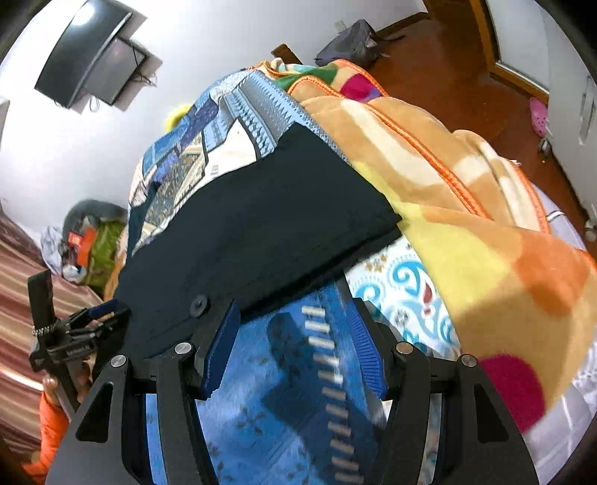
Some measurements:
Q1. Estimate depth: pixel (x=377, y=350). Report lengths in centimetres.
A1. 7.2

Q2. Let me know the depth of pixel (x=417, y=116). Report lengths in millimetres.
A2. 185

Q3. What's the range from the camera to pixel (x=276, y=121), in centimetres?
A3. 28.7

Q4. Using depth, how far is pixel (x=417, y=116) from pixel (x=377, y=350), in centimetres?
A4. 23.0

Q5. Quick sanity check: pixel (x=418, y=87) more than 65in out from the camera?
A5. no

